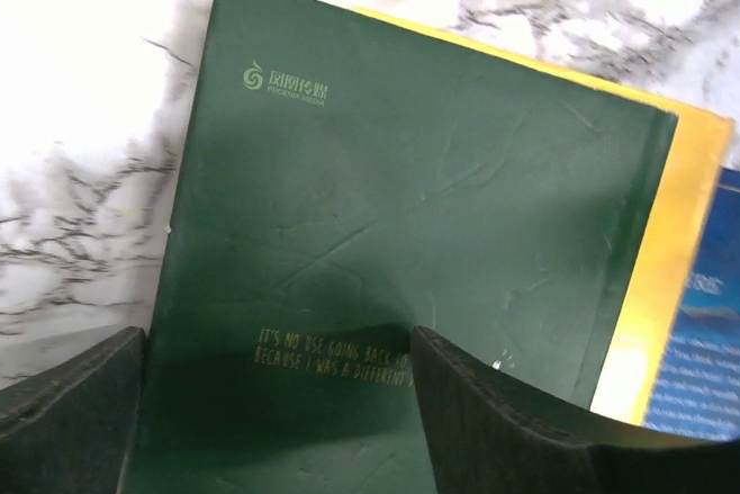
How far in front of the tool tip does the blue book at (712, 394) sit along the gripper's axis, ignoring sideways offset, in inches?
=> 0.4in
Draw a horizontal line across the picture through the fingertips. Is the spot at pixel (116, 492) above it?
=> no
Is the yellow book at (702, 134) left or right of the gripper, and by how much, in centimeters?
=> right: 15.3cm
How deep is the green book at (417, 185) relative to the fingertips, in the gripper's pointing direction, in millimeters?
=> 32mm
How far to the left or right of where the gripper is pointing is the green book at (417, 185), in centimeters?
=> right: 4.2cm
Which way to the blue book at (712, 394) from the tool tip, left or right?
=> right
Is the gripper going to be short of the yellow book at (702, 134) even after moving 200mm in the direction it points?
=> no
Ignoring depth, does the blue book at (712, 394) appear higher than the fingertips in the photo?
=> no
